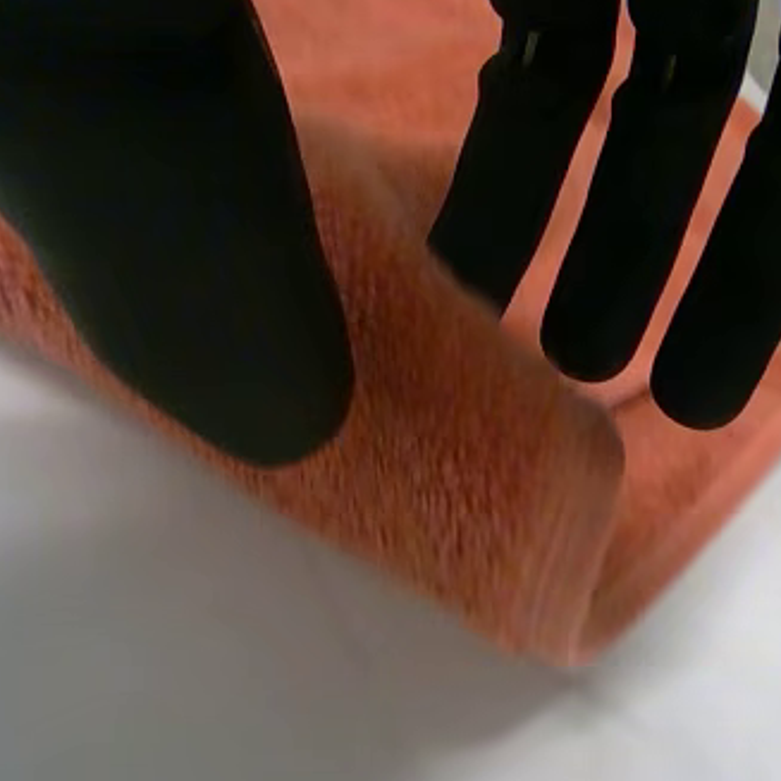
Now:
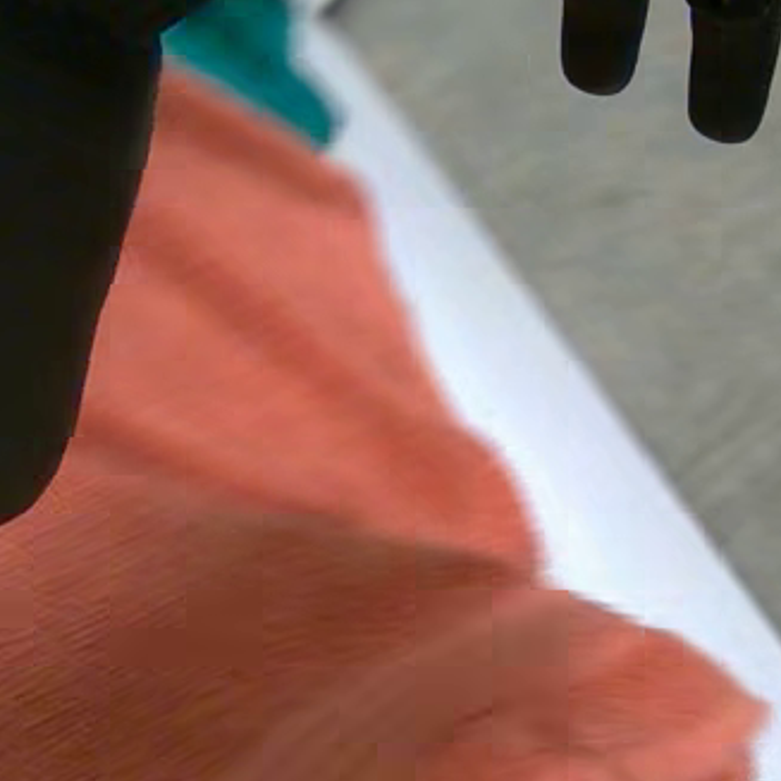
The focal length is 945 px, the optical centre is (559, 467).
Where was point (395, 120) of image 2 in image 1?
out of view
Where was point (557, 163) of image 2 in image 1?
out of view
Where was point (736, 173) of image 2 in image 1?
out of view
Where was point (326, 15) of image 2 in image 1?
out of view
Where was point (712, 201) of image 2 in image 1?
out of view
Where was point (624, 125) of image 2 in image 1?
out of view
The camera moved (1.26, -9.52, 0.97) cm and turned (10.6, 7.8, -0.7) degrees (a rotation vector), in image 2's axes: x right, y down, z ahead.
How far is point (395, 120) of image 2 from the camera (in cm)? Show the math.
In image 1: out of view, so can't triangulate
Estimated depth ≈ 80.8 cm
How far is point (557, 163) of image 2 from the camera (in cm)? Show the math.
In image 1: out of view, so can't triangulate
Estimated depth ≈ 74.7 cm
